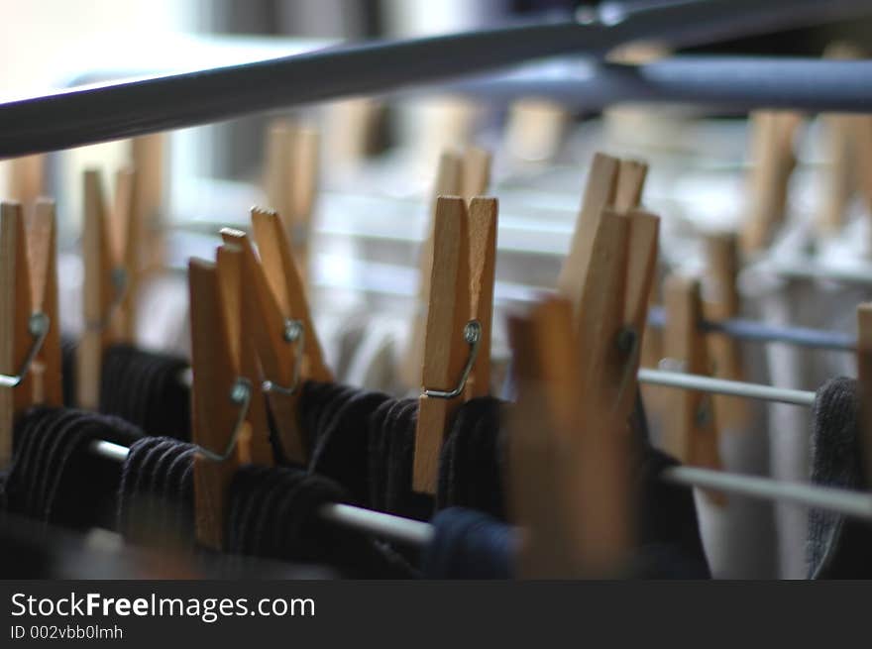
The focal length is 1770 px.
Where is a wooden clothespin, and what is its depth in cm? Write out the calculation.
Pixel: (455, 324)
Edge pixels: (429, 492), (475, 199)
Apparent span = √((475 - 429)² + (492 - 199)²) = 297 px
True span ≈ 7.2 cm
Distance from the camera = focal length × true span / apparent span = 1770 × 7.2 / 297 = 42.9 cm
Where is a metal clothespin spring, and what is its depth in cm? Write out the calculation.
Pixel: (243, 403)
Edge pixels: (216, 461), (249, 380)
Apparent span = √((249 - 216)² + (461 - 380)²) = 87 px
True span ≈ 2.1 cm
Distance from the camera = focal length × true span / apparent span = 1770 × 2.1 / 87 = 42.7 cm
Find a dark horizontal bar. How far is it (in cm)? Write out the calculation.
Pixel: (767, 332)
Edge pixels: (648, 316), (856, 344)
Apparent span = √((856 - 648)² + (344 - 316)²) = 210 px
True span ≈ 6.4 cm
Distance from the camera = focal length × true span / apparent span = 1770 × 6.4 / 210 = 53.9 cm
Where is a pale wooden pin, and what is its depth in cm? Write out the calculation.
Pixel: (212, 392)
Edge pixels: (212, 547), (218, 253)
Apparent span = √((218 - 212)² + (547 - 253)²) = 294 px
True span ≈ 7.1 cm
Distance from the camera = focal length × true span / apparent span = 1770 × 7.1 / 294 = 42.7 cm
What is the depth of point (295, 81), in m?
0.446
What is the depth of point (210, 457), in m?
0.426
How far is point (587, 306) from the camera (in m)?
0.431
